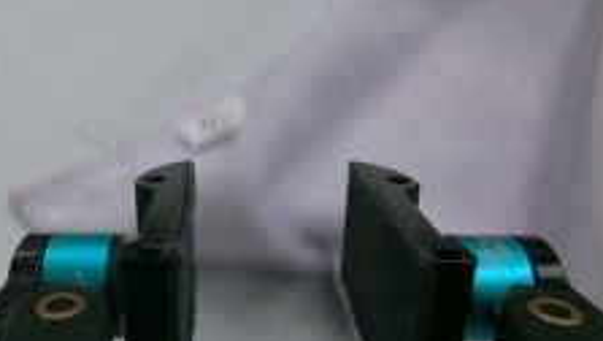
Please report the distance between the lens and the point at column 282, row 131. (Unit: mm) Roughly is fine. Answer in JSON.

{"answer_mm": 230}

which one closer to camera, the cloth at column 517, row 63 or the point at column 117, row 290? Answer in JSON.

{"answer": "point at column 117, row 290"}

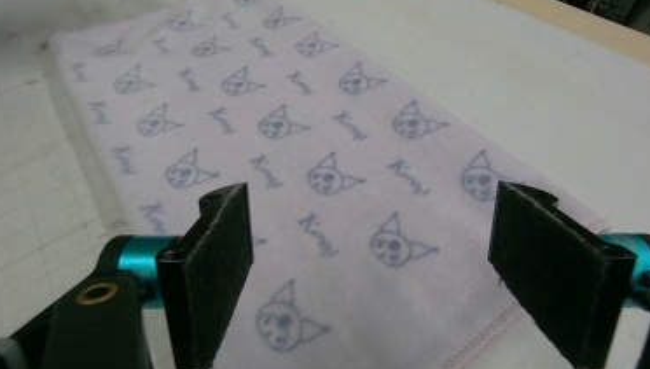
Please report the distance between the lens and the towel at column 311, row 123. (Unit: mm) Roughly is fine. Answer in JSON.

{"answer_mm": 232}

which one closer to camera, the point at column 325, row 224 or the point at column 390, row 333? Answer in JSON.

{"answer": "point at column 390, row 333"}

